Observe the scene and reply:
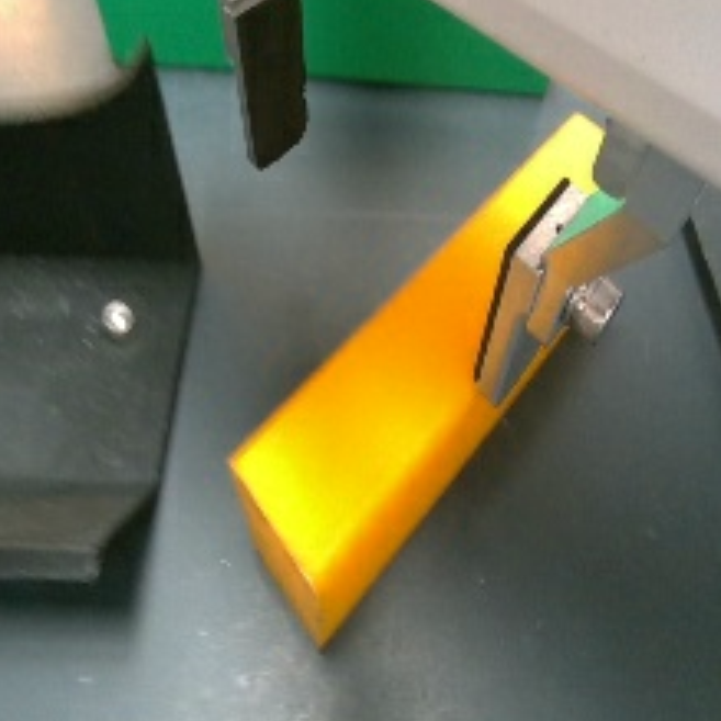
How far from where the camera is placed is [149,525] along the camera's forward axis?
16.5cm

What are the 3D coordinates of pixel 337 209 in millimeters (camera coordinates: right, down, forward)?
(-10, -51, 227)

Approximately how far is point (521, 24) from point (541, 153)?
111 millimetres

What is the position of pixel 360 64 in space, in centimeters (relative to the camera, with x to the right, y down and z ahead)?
(0.0, -11.4, 25.9)

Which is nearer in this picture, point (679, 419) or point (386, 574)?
point (386, 574)

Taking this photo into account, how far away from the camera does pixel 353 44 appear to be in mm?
252

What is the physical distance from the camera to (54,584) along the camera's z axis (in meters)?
0.156

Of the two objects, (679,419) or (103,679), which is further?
(679,419)

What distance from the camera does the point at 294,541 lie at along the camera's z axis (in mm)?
114

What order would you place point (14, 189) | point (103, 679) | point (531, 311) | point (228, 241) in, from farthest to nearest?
point (228, 241)
point (14, 189)
point (103, 679)
point (531, 311)

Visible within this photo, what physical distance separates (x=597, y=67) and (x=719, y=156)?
1.6 cm

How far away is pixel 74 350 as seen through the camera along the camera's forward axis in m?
0.182

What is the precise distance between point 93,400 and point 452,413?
4.84 inches

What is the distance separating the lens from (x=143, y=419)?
0.172 m

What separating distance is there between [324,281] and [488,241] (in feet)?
0.252

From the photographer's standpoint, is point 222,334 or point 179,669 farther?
point 222,334

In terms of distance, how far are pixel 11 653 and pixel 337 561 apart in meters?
0.105

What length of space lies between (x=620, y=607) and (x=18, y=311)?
0.221 meters

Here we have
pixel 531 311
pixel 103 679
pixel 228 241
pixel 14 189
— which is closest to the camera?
pixel 531 311

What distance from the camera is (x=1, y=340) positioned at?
0.183 m

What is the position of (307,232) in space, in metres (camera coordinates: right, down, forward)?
(-0.023, -0.042, 0.220)

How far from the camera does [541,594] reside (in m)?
0.160

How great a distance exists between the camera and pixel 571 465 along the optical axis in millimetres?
178
